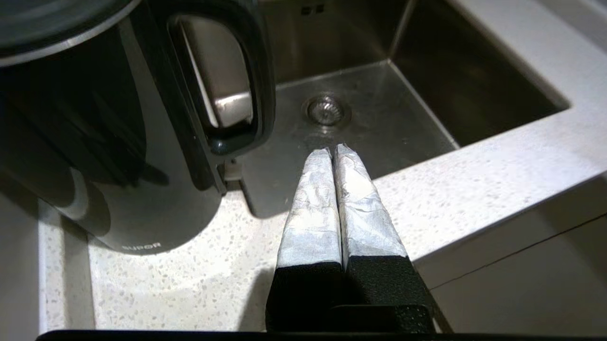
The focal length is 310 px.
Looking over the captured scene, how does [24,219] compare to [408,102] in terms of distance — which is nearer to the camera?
[24,219]

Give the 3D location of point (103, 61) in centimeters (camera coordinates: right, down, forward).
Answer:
(-9.5, -5.4, 14.5)

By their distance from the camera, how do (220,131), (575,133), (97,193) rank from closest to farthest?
1. (97,193)
2. (220,131)
3. (575,133)

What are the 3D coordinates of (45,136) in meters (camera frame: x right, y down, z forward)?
(-0.132, -0.020, 0.156)

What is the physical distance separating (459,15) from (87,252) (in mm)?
705

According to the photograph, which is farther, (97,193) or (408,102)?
(408,102)

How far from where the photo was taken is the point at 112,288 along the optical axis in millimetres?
282

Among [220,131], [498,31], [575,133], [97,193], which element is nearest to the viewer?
[97,193]

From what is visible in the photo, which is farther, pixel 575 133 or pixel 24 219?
pixel 575 133

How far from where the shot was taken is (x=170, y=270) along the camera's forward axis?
29.6cm

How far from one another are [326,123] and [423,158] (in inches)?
8.89

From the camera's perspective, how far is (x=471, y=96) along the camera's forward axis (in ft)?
2.05

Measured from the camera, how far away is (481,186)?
38.2cm

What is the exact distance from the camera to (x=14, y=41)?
119 millimetres

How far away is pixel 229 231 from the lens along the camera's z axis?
1.055 feet

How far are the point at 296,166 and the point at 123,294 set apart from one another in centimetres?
40.8

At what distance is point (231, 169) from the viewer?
1.050 feet

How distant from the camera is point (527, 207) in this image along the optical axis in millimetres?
374

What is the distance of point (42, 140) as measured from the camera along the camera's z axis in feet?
0.52

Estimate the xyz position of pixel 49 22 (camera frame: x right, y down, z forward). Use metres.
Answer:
(-0.103, -0.061, 0.124)

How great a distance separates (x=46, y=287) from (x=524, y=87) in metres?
0.69

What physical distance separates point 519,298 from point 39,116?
0.90 meters

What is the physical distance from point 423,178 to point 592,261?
1.294ft
